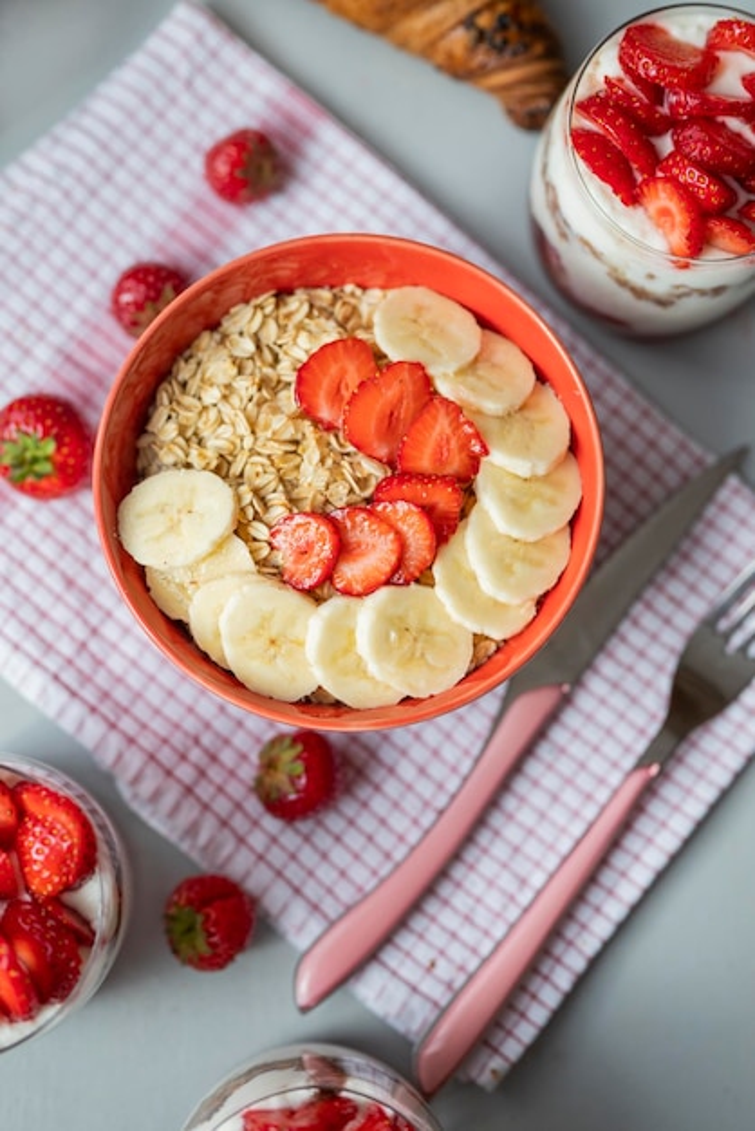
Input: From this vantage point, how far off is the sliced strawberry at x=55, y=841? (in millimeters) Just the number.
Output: 570
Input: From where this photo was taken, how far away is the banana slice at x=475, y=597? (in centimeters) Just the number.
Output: 55.7
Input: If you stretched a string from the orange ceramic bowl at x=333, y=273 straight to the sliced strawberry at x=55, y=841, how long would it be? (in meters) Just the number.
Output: 0.189
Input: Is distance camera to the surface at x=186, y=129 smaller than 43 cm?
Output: no
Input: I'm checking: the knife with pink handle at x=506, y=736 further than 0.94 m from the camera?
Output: no
